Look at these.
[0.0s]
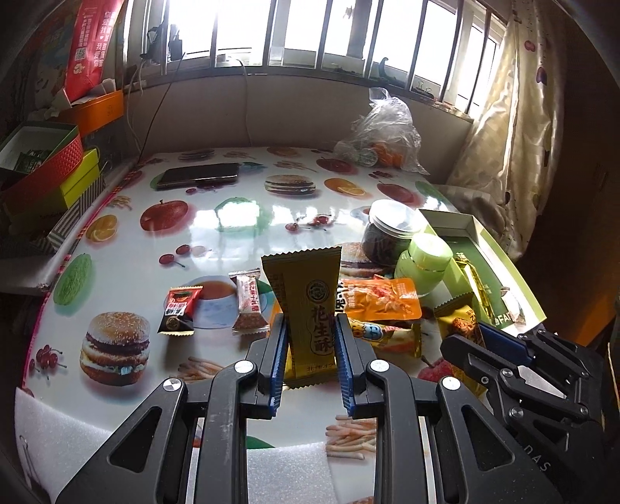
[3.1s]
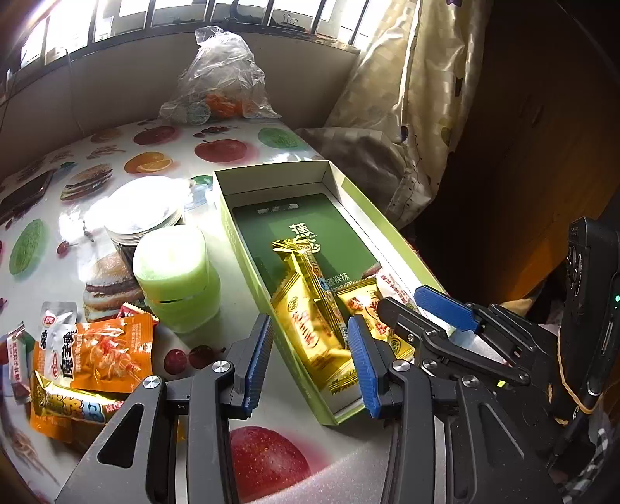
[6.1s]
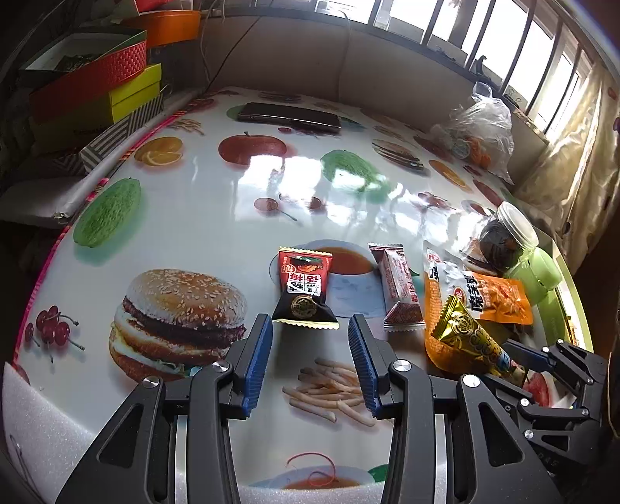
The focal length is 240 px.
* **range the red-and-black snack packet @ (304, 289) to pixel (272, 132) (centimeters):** 25.2
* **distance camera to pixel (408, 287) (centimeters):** 15.6
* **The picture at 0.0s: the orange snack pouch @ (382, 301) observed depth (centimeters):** 22.6
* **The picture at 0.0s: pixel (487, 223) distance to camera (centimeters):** 60.5
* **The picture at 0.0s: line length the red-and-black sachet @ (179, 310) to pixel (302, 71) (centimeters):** 61.6
